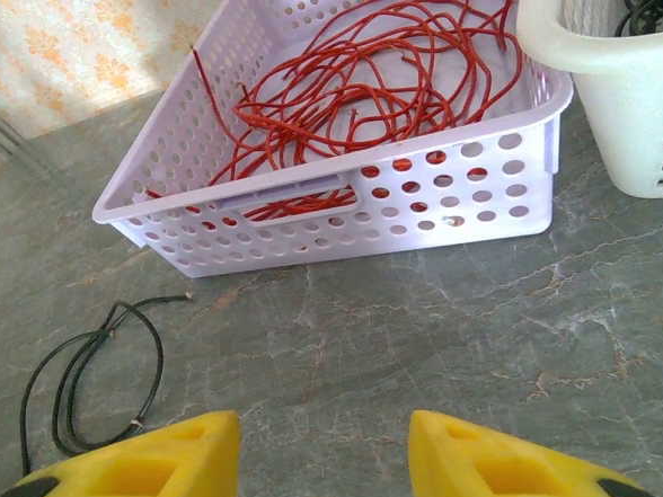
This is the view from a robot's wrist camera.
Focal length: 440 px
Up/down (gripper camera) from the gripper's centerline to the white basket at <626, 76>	Up.
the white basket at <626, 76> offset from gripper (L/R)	Right 9.4 cm.
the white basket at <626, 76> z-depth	13.6 cm.
